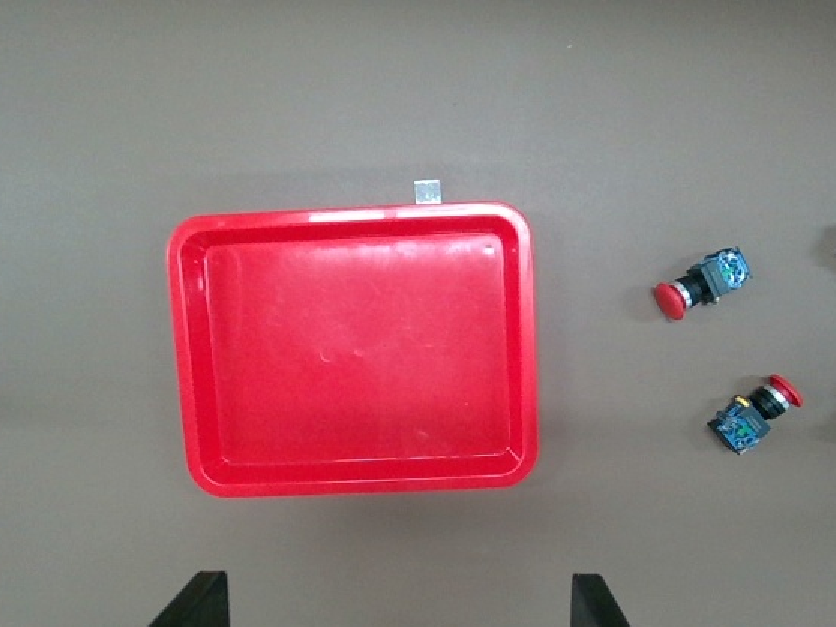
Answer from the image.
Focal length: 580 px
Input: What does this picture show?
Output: An empty red tray lies on a plain grey surface, with two red-capped push-button switches to its right and two dark gripper tips at the bottom edge.
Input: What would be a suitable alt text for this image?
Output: Overhead view of a red tray beside two red push-button switches on a grey surface.
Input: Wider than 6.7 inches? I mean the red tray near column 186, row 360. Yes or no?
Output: yes
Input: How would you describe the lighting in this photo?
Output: Soft and fairly even, slightly dim
